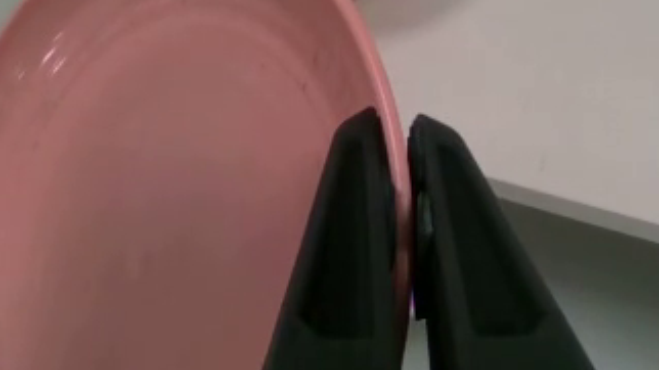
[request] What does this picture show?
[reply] A gripper with two dark fingers is holding the rim of a pink dish.
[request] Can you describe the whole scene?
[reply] A smooth, shiny pink dish fills the left side of the view, with its rim between two black gripper fingers. Behind it on the right is a plain pale surface with a straight edge, and a greyer area lies below that edge. The image is a little blurry.
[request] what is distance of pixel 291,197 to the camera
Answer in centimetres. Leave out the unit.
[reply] 15.0
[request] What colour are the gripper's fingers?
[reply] Black
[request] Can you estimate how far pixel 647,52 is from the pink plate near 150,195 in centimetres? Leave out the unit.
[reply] 27.6
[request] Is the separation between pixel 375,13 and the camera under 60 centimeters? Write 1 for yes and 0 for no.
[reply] 1
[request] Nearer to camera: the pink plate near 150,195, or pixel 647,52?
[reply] pink plate near 150,195
